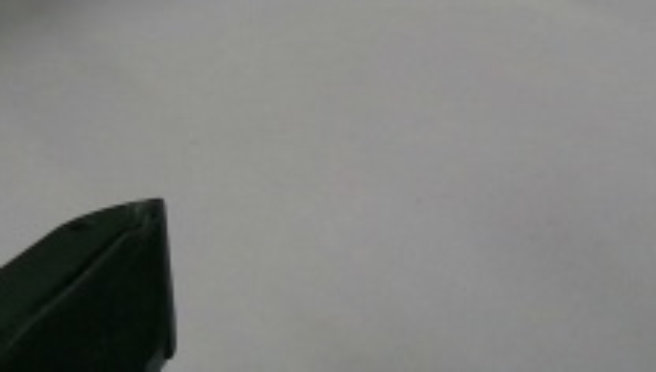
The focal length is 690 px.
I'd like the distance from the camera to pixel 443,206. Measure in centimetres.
Around 19.8 cm.
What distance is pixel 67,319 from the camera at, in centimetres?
Around 7.4 cm.
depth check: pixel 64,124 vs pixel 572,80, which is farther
Pixel 64,124.
